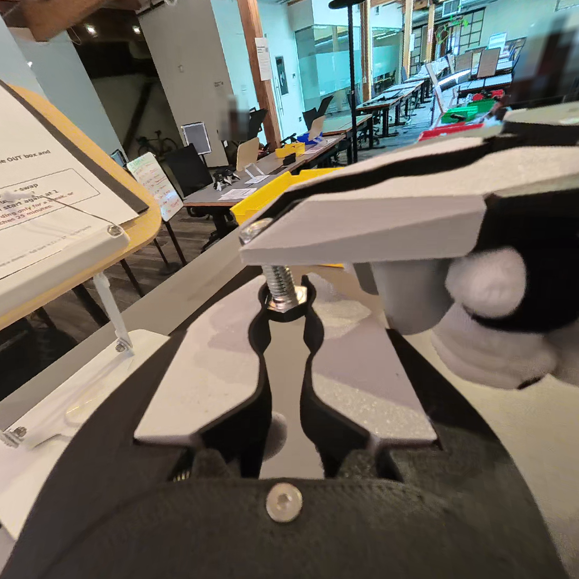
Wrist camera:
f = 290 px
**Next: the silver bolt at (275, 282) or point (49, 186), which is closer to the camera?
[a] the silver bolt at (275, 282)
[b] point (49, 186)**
[a] the silver bolt at (275, 282)

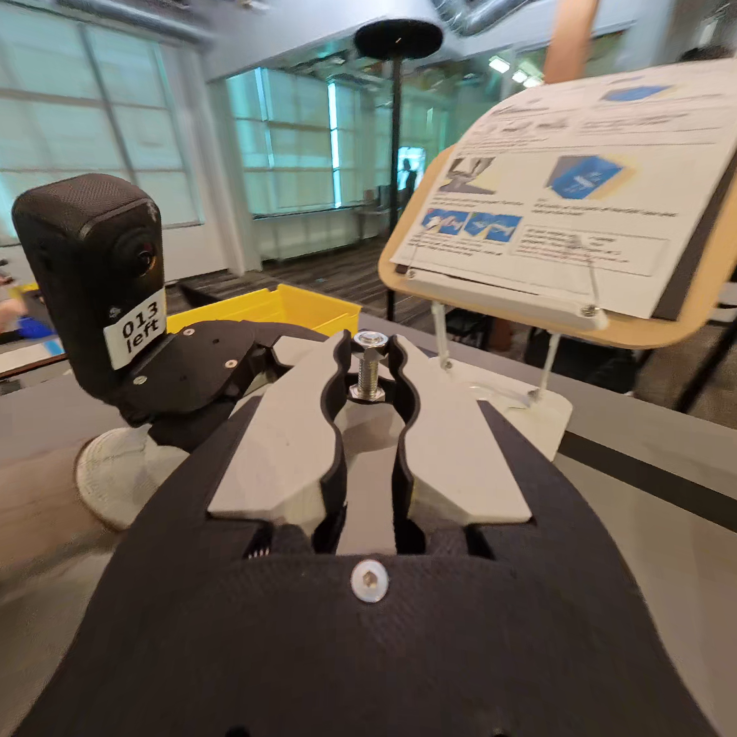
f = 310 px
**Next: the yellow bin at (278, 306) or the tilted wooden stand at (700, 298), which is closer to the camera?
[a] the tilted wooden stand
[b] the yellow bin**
[a] the tilted wooden stand

